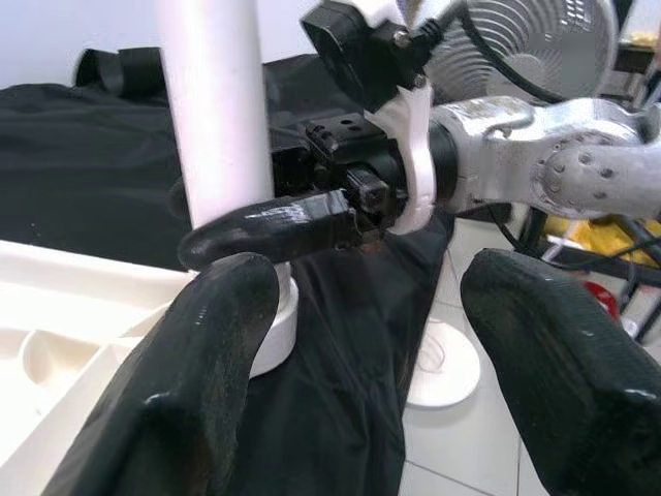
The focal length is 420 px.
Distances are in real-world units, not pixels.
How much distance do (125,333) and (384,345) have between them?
125 mm

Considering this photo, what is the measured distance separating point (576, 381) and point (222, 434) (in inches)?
2.14

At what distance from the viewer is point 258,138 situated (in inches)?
6.82

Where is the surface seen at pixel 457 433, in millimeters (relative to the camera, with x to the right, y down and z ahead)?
(262, 398, 897)

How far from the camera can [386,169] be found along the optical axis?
0.195 m

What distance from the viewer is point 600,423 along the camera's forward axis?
58 millimetres

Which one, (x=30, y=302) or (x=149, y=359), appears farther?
(x=30, y=302)

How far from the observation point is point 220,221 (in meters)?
0.169

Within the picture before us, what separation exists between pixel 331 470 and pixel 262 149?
5.34 inches

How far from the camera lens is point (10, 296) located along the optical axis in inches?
8.67

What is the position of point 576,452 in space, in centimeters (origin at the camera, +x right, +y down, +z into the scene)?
(3.5, 3.0, 6.1)

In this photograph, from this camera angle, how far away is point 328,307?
0.243 meters

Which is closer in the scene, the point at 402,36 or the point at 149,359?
the point at 149,359

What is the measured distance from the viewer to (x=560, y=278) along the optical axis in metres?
0.075

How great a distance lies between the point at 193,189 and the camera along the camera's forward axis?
0.582 ft

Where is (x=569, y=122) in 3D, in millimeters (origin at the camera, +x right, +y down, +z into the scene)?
(120, -64, 213)

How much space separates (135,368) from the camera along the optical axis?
2.34 inches

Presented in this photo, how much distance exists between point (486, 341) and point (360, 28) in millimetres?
128

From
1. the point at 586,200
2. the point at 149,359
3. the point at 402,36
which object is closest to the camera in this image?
the point at 149,359

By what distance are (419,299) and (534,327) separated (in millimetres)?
182

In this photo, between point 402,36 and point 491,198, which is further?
point 491,198

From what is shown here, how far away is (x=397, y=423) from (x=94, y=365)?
0.423ft

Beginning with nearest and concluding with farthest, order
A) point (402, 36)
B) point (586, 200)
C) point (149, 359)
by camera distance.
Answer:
point (149, 359), point (402, 36), point (586, 200)
